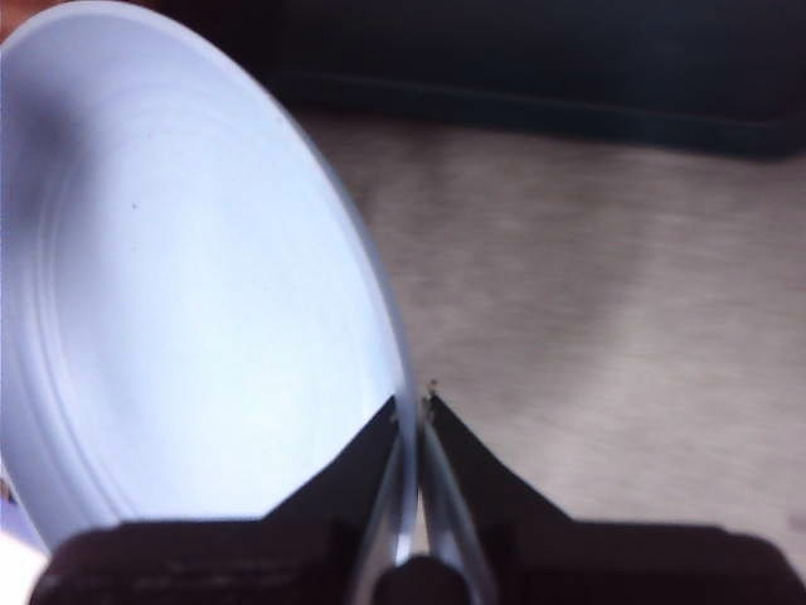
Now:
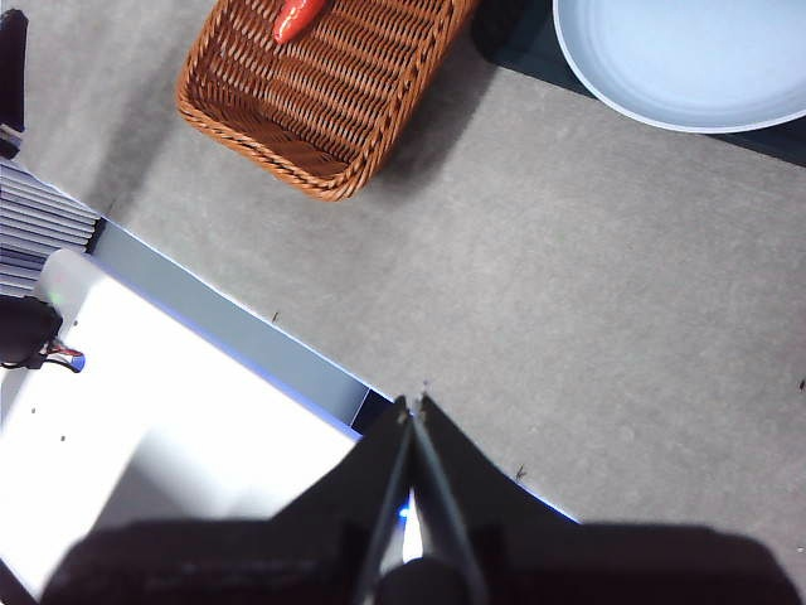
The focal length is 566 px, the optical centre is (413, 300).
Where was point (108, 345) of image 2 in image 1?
out of view
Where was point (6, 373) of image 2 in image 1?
out of view
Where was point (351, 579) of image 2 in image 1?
on the gripper
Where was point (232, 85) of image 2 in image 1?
out of view
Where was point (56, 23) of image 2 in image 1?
out of view
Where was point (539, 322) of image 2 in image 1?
hidden
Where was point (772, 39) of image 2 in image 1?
out of view
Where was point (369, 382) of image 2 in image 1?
hidden
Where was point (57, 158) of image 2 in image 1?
out of view
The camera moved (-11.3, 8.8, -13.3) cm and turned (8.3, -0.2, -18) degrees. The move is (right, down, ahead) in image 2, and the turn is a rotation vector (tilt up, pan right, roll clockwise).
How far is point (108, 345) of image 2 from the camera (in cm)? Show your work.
In image 1: out of view, so can't triangulate
Estimated depth ≈ 50.1 cm
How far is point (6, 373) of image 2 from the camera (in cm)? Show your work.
In image 1: out of view, so can't triangulate
Estimated depth ≈ 54.9 cm
